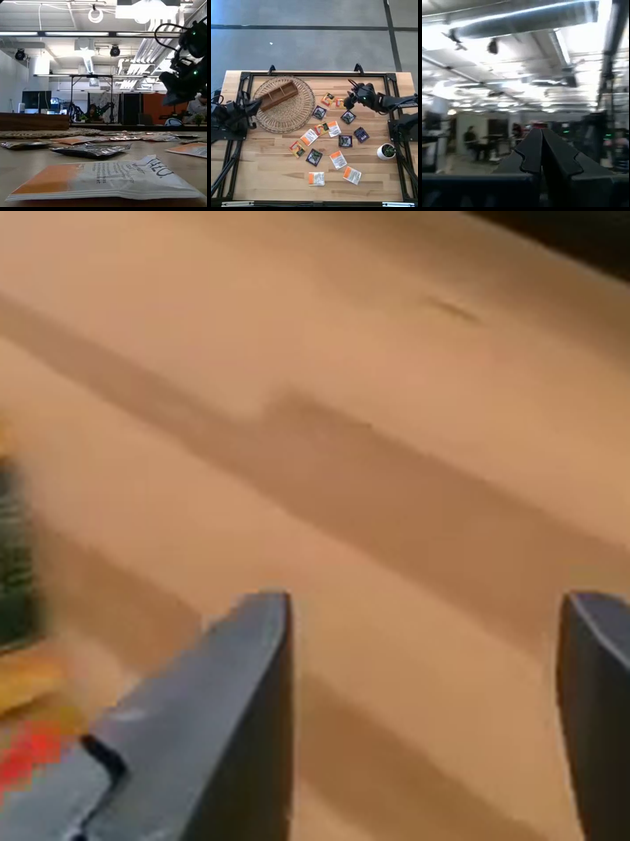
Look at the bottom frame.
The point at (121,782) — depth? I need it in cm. Roughly 7 cm
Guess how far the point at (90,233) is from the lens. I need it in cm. Roughly 28 cm
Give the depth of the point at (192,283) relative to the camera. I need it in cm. Roughly 27 cm
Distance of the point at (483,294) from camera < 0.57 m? Yes
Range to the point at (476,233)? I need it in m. Roughly 0.27 m
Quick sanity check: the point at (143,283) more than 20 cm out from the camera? Yes
